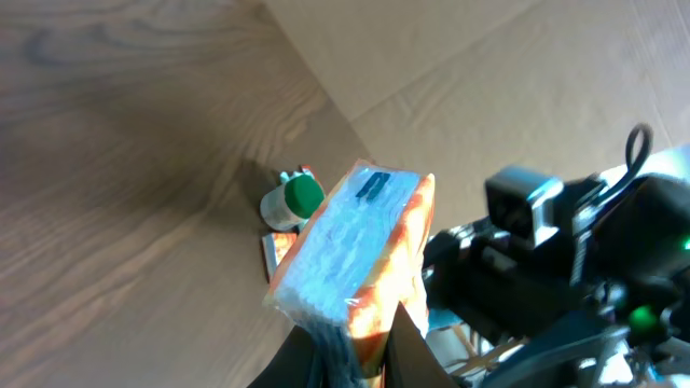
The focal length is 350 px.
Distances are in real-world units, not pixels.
1. What's the spatial distance between the spot at pixel (267,350) and the spot at pixel (140,293)?
18.3 cm
2. What's the z-distance of the spot at pixel (267,350) from the camera?
47.1 cm
3. Estimate the distance from the camera to the spot at pixel (418,237).
8.8 cm
4. what is distance of the spot at pixel (499,201) to the camera
23.1 cm
5. Estimate the distance from the camera to the spot at pixel (140,293).
37.6 cm
6. Which has the lower depth value, the spot at pixel (220,364) or the spot at pixel (402,260)?
the spot at pixel (402,260)
7. Give me the range from the camera to the spot at pixel (146,150).
44.6 cm
8. Can you estimate how far the spot at pixel (402,260) is from the spot at pixel (418,237)?
1.1 cm
